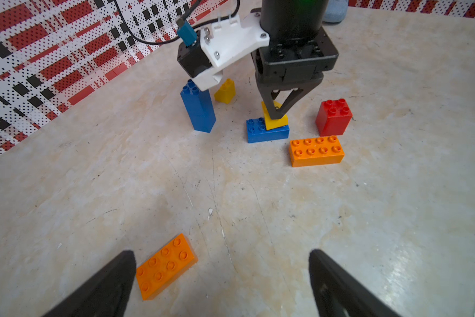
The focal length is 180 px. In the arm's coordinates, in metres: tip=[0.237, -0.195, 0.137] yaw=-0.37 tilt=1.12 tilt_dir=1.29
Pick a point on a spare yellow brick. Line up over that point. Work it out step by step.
Spare yellow brick: pixel (226, 91)
Spot straight below the gripper: (241, 280)
Error right in the picture ≈ -0.005 m
Error up in the picture ≈ 0.277 m
Picture right, in the arm's axes = (cos(yaw), sin(yaw)) = (cos(-0.37), sin(-0.37)) = (0.932, -0.362)
Picture up, in the arm's axes = (-sin(yaw), cos(yaw)) = (0.362, 0.932)
Move = error right · picture right + error up · picture up = -0.005 · (0.932, -0.362) + 0.277 · (0.362, 0.932) = (0.096, 0.260) m
Goal = tip + move = (0.237, -0.195) + (0.096, 0.260) = (0.333, 0.065) m
Distance to move = √(0.096² + 0.260²) = 0.277 m
Already lined up (within 0.02 m)? 0.277 ≥ 0.02, so no
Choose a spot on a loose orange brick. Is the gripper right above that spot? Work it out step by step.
Loose orange brick: pixel (166, 265)
Spot straight below the gripper: (241, 280)
Error right in the picture ≈ -0.081 m
Error up in the picture ≈ 0.015 m
Picture right, in the arm's axes = (cos(yaw), sin(yaw)) = (cos(-0.37), sin(-0.37)) = (0.932, -0.362)
Picture up, in the arm's axes = (-sin(yaw), cos(yaw)) = (0.362, 0.932)
Move = error right · picture right + error up · picture up = -0.081 · (0.932, -0.362) + 0.015 · (0.362, 0.932) = (-0.070, 0.043) m
Goal = tip + move = (0.237, -0.195) + (-0.070, 0.043) = (0.167, -0.152) m
Distance to move = √((-0.070)² + 0.043²) = 0.082 m
Lined up (within 0.02 m)? 0.082 ≥ 0.02, so no
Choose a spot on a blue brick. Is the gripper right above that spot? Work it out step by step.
Blue brick: pixel (262, 133)
Spot straight below the gripper: (241, 280)
Error right in the picture ≈ 0.047 m
Error up in the picture ≈ 0.176 m
Picture right, in the arm's axes = (cos(yaw), sin(yaw)) = (cos(-0.37), sin(-0.37)) = (0.932, -0.362)
Picture up, in the arm's axes = (-sin(yaw), cos(yaw)) = (0.362, 0.932)
Move = error right · picture right + error up · picture up = 0.047 · (0.932, -0.362) + 0.176 · (0.362, 0.932) = (0.108, 0.147) m
Goal = tip + move = (0.237, -0.195) + (0.108, 0.147) = (0.345, -0.048) m
Distance to move = √(0.108² + 0.147²) = 0.182 m
Lined up (within 0.02 m)? 0.182 ≥ 0.02, so no
